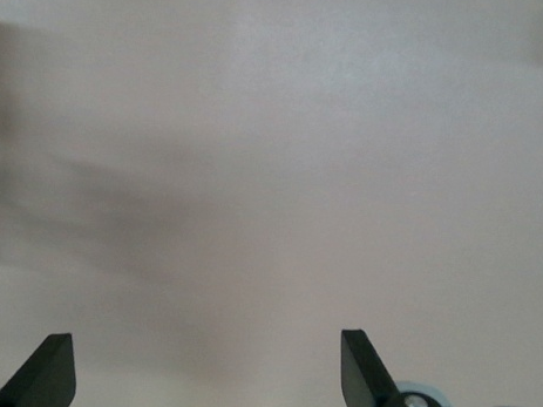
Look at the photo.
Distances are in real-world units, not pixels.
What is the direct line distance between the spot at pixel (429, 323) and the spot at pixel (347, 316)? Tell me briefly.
Approximately 12.1 cm.
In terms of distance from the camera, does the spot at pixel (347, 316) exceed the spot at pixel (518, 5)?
yes
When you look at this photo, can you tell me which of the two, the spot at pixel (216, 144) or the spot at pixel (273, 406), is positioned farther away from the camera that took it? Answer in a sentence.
The spot at pixel (273, 406) lies farther out.
